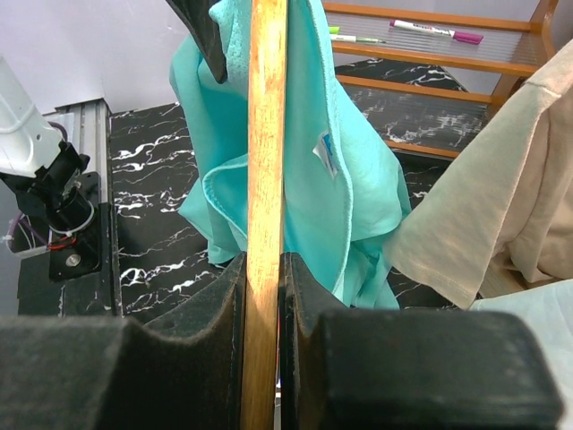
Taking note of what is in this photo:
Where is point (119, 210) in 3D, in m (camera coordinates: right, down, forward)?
(-0.267, -0.012, 0.557)

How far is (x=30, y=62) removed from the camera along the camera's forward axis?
2.068ft

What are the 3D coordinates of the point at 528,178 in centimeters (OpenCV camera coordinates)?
(16.8, -2.7, 24.2)

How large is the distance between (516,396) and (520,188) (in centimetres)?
26.5

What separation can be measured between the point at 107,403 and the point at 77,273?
54.1cm

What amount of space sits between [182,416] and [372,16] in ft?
2.215

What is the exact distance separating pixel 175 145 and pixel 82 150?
173 mm

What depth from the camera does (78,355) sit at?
1.23 inches

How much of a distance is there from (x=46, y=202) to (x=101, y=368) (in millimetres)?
507

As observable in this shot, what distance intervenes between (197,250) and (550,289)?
0.418m

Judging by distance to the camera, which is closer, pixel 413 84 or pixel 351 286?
pixel 351 286

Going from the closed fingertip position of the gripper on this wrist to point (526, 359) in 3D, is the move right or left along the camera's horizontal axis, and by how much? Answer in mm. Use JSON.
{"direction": "right", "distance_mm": 30}

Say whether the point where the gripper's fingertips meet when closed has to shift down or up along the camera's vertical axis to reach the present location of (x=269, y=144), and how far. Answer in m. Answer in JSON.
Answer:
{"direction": "up", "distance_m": 0.039}

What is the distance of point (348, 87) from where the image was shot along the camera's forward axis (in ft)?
2.356

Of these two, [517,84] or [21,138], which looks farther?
[517,84]

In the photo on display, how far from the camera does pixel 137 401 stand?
33 millimetres

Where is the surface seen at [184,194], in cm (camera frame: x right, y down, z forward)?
(-16.6, -3.8, 57.1)

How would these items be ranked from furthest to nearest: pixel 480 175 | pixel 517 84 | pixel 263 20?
pixel 517 84 > pixel 480 175 > pixel 263 20

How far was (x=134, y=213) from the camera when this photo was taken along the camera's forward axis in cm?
55.3

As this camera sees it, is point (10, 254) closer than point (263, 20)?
No

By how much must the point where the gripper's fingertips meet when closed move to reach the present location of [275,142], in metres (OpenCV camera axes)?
(0.004, -0.040, -0.042)

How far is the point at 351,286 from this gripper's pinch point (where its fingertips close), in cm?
32.0

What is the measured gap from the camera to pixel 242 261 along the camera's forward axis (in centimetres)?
12.5

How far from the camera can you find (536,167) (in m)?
0.235

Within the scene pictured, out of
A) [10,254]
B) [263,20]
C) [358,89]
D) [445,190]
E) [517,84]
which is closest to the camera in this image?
[263,20]

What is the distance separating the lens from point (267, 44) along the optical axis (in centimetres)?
10.3

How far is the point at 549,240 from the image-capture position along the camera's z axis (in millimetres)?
370
